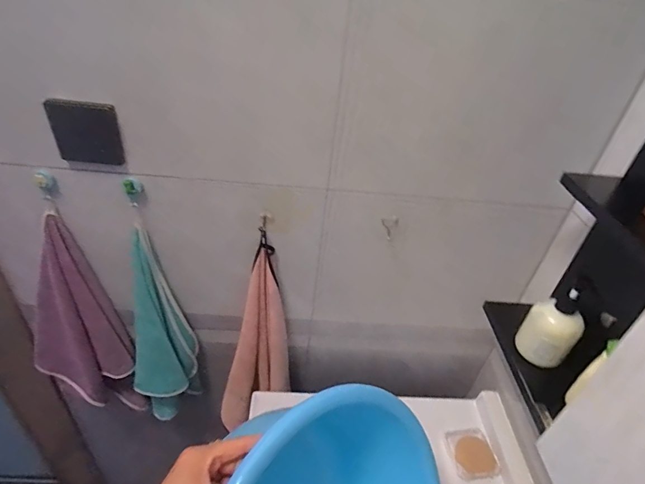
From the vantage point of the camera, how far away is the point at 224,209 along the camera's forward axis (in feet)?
2.406

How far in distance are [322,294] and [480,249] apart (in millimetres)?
305

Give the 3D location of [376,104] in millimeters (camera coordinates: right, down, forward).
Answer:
(77, -193, 563)

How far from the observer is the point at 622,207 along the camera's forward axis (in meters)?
0.539

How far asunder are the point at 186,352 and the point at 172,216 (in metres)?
0.267

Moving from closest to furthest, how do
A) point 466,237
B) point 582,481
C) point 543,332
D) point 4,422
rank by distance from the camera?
point 582,481 < point 543,332 < point 466,237 < point 4,422

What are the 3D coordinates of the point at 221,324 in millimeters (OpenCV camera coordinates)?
(-211, 173, 837)

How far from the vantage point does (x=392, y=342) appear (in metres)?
0.834

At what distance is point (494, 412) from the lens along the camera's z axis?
0.806 meters

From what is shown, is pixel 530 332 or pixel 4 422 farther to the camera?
pixel 4 422

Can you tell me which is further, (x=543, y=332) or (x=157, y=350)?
(x=157, y=350)

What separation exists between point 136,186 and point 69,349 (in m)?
0.415

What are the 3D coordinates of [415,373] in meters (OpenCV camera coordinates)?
(0.206, 0.293, 0.891)

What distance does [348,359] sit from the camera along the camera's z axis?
0.871 meters

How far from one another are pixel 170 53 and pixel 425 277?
56.1 centimetres

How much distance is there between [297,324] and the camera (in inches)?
32.22

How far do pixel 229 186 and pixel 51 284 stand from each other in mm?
359

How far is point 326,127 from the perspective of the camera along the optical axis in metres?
0.568

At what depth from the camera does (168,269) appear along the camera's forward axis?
74.4cm

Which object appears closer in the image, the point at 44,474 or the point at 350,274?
the point at 350,274

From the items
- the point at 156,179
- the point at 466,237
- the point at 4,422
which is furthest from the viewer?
the point at 4,422

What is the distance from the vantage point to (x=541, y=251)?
71.1cm

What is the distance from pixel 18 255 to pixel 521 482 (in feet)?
3.446
